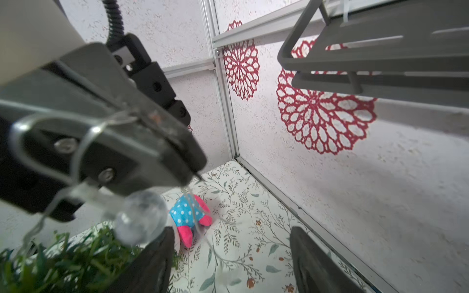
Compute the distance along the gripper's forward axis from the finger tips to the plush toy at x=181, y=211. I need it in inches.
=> 9.6 inches
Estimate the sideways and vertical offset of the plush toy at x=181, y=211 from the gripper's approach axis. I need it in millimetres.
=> 135 millimetres to the left, then 248 millimetres down
